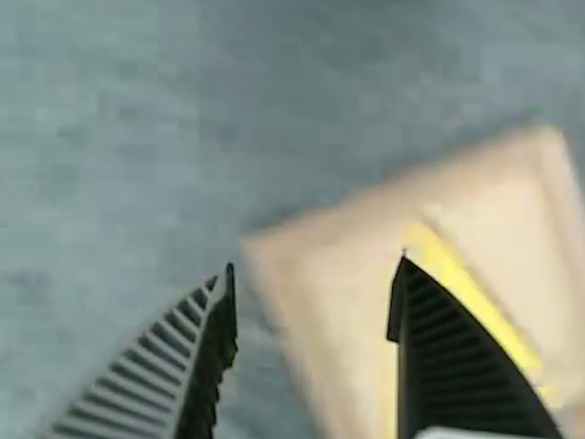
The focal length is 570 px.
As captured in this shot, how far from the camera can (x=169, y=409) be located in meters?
0.087

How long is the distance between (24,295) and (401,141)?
146 mm

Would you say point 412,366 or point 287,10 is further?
point 287,10

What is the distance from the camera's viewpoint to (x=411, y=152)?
19.7 centimetres

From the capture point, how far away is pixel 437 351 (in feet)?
0.328

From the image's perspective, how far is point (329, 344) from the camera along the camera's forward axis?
21.1cm

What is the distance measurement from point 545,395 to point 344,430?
0.250 ft

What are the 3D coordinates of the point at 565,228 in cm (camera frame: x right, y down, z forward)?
(9.7, 0.3, 20.3)

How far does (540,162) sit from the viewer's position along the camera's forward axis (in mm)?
198

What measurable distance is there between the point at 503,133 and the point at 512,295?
0.059 metres

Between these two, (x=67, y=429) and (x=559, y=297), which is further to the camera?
(x=559, y=297)

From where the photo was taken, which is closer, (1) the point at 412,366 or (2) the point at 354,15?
(1) the point at 412,366

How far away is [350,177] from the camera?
200mm

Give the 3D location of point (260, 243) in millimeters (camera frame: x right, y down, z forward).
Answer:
(-11, 9, 205)

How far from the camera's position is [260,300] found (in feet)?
0.685

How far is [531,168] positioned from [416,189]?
0.040 m

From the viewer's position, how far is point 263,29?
19.0 cm

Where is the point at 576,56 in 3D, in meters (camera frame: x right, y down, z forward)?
(0.096, -0.055, 0.191)

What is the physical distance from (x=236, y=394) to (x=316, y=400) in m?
0.030

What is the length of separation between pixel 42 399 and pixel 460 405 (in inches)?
7.13

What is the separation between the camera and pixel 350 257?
8.03 inches
